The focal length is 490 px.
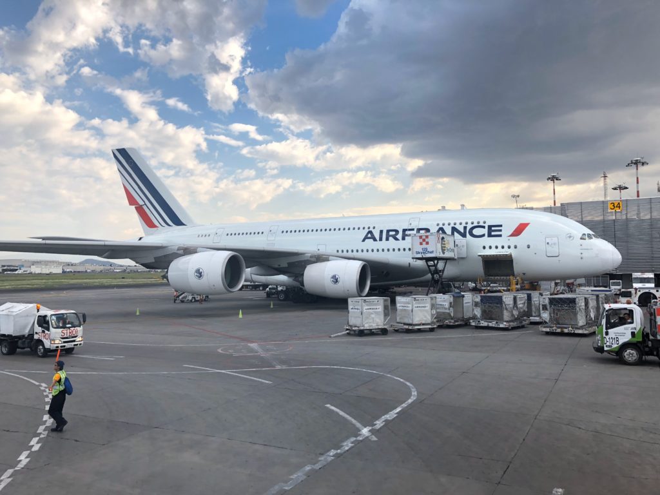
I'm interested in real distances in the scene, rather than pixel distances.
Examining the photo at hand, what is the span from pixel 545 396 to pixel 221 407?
20.8 ft

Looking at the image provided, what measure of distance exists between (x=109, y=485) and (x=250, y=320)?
59.2 ft

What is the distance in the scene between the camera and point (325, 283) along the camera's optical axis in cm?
2542

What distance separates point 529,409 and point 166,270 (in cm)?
2525

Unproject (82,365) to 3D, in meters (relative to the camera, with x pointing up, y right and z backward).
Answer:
(-3.35, -7.06, -13.83)

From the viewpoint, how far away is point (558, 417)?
27.0ft

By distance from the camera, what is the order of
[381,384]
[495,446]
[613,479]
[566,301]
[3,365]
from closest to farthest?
1. [613,479]
2. [495,446]
3. [381,384]
4. [3,365]
5. [566,301]

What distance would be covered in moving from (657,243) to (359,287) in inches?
1175

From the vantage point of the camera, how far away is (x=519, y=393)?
9.81 metres

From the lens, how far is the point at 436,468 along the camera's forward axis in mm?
6312

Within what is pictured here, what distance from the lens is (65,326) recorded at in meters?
15.3

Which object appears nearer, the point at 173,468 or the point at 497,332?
the point at 173,468

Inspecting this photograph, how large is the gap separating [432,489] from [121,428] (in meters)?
5.31

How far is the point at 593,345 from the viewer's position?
1337cm

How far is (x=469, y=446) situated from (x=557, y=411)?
99.0 inches

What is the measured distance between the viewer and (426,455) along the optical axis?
675 centimetres

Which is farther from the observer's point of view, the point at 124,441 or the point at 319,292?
the point at 319,292

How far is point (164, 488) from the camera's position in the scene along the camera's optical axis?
5895 mm

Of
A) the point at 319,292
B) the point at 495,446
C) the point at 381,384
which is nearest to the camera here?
the point at 495,446

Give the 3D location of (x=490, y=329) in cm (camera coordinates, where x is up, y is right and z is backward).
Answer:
(-335, 661, -1997)

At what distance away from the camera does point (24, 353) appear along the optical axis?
16047 mm

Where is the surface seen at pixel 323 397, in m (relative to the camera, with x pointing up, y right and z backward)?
(-3.04, -0.14, -9.82)

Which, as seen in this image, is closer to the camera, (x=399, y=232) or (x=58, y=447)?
(x=58, y=447)
